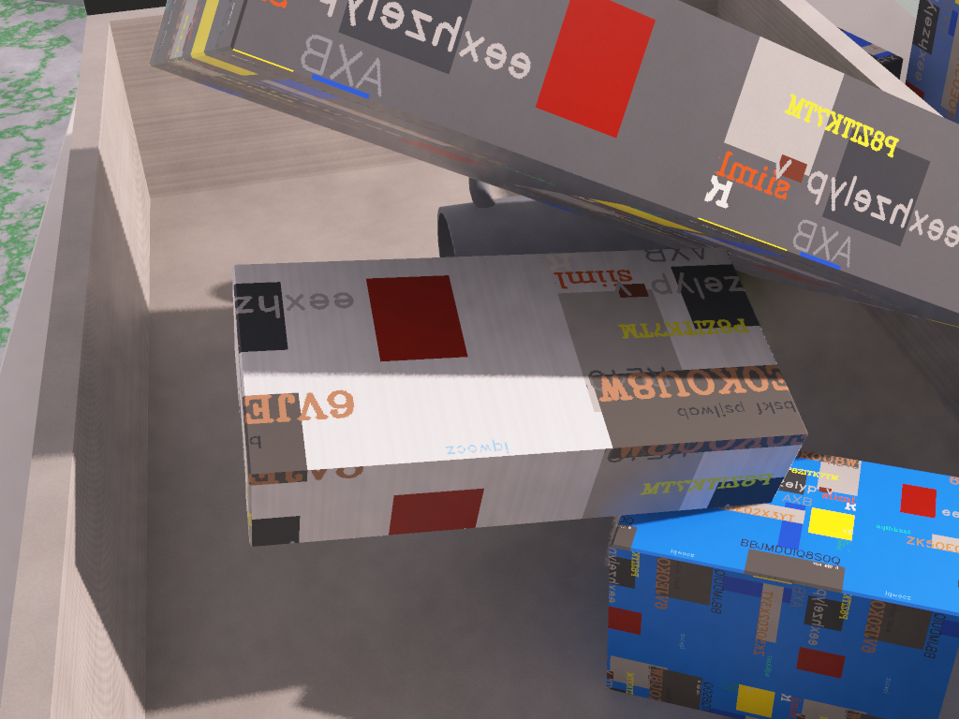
Looking at the spot at 609,520 and the box at 502,391, the one further back is the spot at 609,520.
Looking through the camera, the spot at 581,426 is about 393 millimetres away.
Judging by eye, the spot at 134,259 is 655 millimetres from the camera.
The difference in camera distance, the spot at 8,154 minus the spot at 713,431, is 2569 millimetres.
From the lens, the spot at 173,443 is about 592 millimetres away.
The spot at 512,241 has a depth from the camera of 609 millimetres.
Straight-line distance, the spot at 173,443 to the box at 502,391: 249 millimetres.
